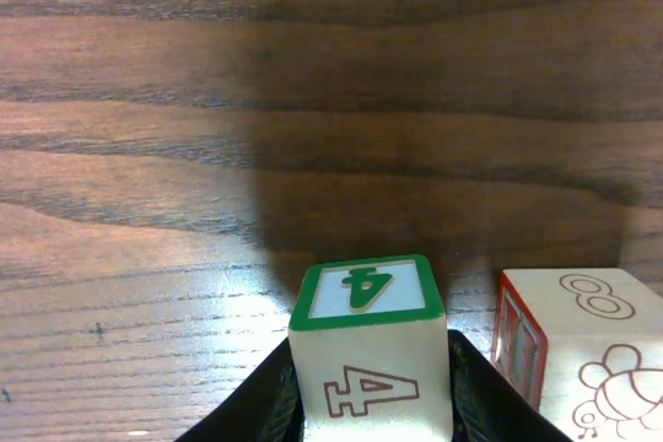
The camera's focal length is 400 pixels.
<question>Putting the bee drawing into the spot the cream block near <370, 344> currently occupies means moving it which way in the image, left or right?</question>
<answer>left</answer>
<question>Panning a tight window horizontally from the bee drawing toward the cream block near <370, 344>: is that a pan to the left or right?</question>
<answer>left</answer>
